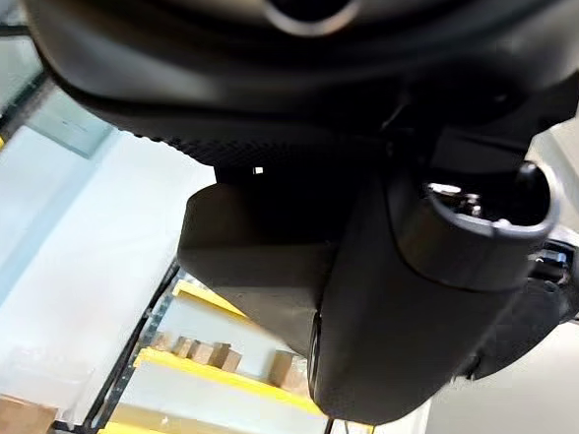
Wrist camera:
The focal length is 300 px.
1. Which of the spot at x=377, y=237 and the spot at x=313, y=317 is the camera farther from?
the spot at x=313, y=317
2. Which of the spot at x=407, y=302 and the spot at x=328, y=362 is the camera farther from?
the spot at x=328, y=362
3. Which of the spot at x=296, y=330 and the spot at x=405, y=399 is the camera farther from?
the spot at x=296, y=330
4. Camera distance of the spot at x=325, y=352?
approximately 10.0 cm
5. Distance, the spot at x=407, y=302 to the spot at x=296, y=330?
approximately 7.2 cm
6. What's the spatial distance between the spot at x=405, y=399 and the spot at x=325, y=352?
approximately 3.6 cm
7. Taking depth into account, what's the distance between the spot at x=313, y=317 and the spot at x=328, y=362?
approximately 1.7 cm
